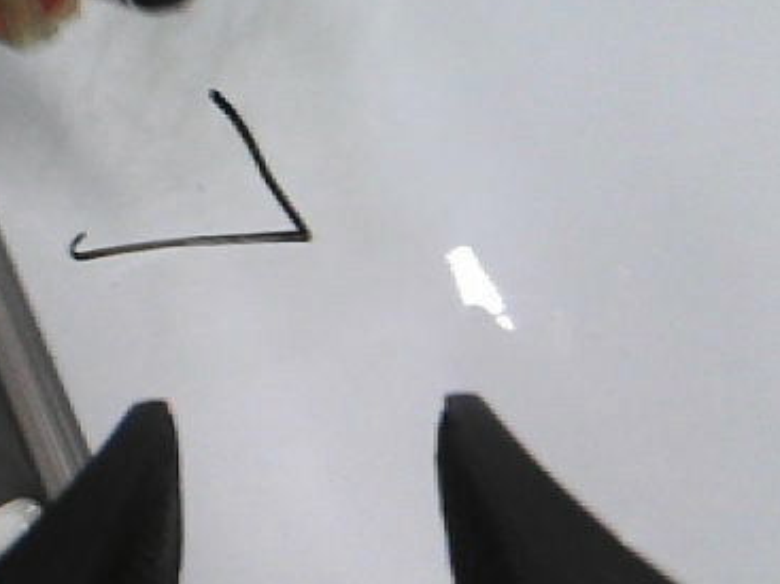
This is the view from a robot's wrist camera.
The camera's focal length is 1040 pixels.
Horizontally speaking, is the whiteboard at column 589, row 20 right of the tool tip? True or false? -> true
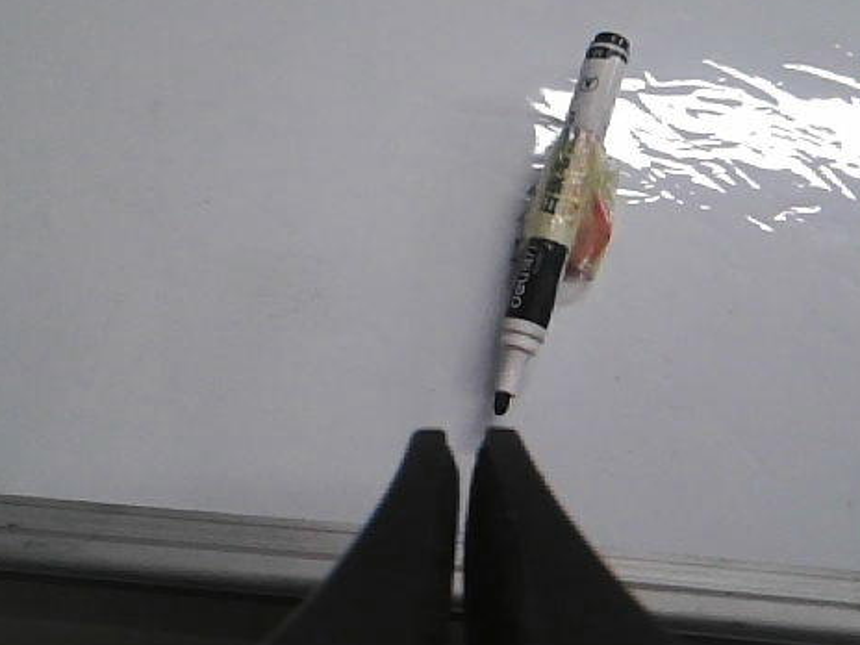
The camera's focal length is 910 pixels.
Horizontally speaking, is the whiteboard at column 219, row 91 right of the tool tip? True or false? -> false
